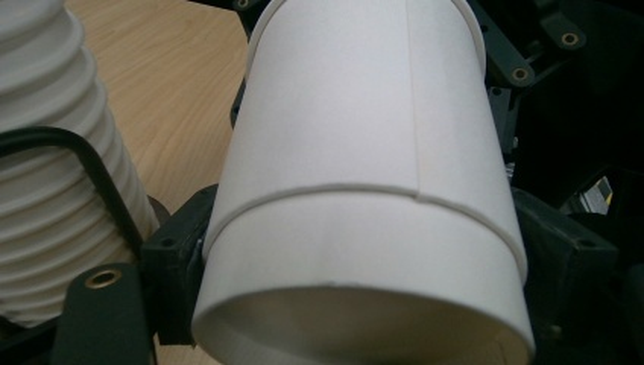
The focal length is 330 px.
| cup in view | Yes. |
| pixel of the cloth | Not in the image. |
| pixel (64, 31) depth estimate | 10.8 cm. |
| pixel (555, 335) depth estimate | 6.9 cm. |
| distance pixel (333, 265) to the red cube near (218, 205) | Red cube not found. |
